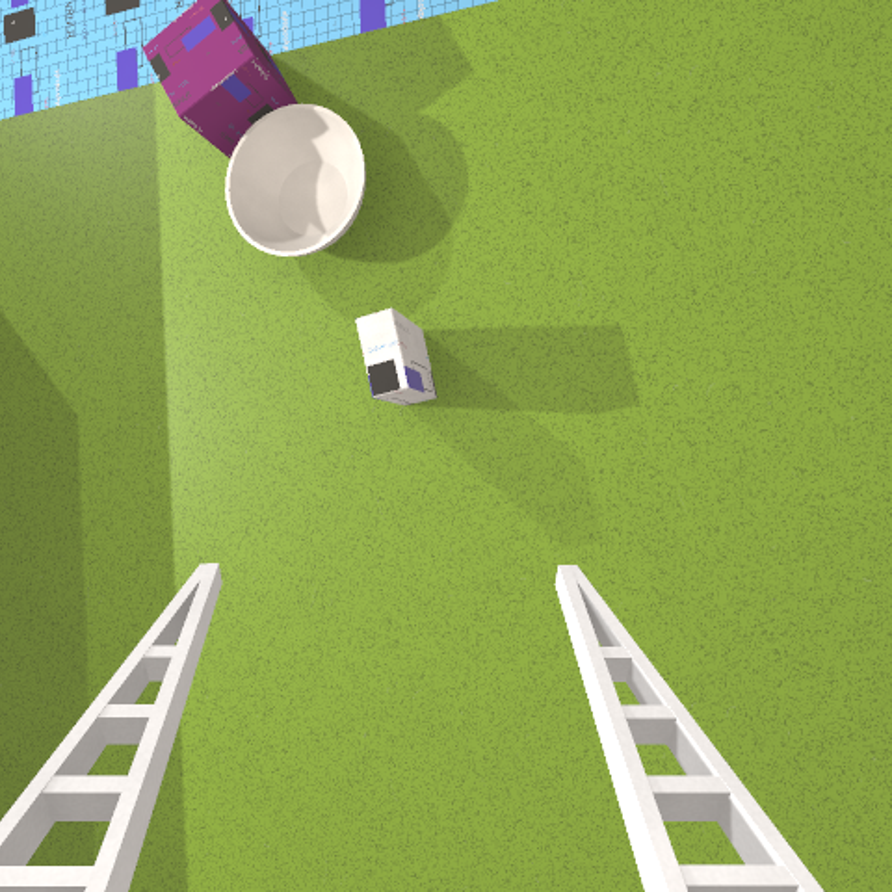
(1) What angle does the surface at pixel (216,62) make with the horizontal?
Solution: approx. 0 deg
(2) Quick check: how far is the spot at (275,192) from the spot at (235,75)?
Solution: approx. 3.4 in
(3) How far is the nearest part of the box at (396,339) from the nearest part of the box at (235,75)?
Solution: approx. 7.2 in
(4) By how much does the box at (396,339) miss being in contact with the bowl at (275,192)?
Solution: approx. 2.7 in
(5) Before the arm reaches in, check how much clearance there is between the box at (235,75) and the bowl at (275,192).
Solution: approx. 0.3 in
